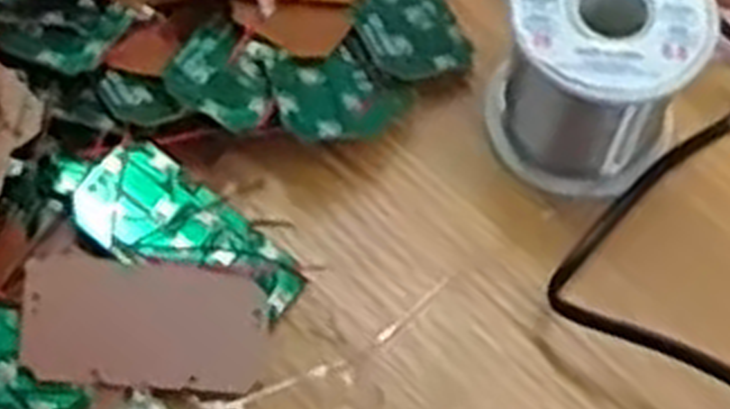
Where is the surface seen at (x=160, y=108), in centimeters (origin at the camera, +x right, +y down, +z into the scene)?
(-6.7, -3.1, 45.2)

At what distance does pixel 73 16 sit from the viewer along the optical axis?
45.8 centimetres

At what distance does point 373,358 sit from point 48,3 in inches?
6.31

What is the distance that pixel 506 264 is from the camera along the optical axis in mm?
450

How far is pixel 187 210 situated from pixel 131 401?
0.209 ft

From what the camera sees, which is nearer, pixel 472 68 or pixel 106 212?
pixel 106 212

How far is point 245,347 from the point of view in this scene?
1.404 feet

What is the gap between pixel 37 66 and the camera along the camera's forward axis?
1.476 feet

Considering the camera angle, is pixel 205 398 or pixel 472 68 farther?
pixel 472 68

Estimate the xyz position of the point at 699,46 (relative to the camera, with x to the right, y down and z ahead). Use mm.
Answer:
(100, -47, 418)

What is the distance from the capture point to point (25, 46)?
45.1cm

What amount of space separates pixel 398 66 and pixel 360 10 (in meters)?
0.024

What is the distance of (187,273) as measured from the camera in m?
0.433

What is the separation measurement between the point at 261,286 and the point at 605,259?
4.28 inches

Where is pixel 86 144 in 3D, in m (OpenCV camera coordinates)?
(-0.090, -0.019, 0.445)

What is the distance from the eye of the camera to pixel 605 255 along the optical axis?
1.456ft

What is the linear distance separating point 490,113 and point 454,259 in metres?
0.056

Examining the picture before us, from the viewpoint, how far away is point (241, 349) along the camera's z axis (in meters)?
0.427

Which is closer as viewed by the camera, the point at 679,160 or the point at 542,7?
the point at 542,7

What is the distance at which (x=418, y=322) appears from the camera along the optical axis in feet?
1.441

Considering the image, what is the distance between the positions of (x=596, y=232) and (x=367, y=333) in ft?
0.263
